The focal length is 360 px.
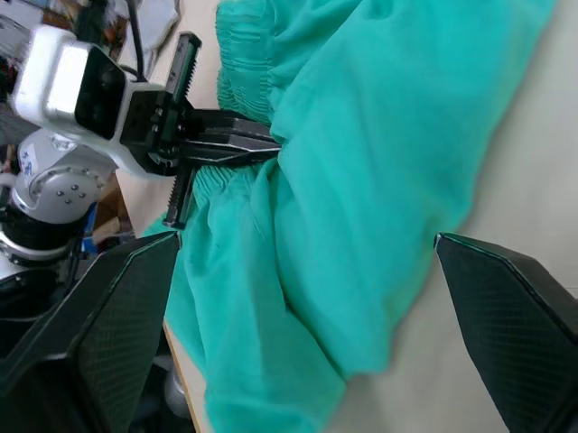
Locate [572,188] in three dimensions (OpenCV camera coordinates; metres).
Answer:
(0.085, -0.007, 0.105)

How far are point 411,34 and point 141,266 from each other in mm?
118

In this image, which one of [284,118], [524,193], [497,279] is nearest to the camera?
[497,279]

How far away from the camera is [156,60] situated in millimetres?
478

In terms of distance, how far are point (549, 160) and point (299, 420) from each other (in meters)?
0.13

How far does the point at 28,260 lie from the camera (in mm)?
302

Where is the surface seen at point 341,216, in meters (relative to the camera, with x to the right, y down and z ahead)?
(0.019, 0.001, 0.128)

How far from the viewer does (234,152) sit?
0.677 ft

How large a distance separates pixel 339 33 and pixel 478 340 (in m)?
0.12

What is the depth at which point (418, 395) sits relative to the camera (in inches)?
4.87

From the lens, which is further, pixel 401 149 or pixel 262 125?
pixel 262 125

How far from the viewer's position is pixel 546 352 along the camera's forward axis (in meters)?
0.06

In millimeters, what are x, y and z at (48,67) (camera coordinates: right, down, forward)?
(-111, -68, 161)

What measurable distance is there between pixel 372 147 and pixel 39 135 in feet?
0.85

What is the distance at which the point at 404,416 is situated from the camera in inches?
4.96

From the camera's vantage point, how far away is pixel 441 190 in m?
0.12

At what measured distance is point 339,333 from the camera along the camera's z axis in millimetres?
135

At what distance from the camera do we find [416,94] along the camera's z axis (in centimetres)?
12.0

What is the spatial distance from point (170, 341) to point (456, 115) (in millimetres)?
241

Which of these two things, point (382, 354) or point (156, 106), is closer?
point (382, 354)

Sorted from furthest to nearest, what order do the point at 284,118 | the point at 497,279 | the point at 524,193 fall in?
the point at 284,118, the point at 524,193, the point at 497,279

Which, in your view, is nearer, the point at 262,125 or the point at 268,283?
the point at 268,283

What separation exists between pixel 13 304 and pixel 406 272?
34.8 cm
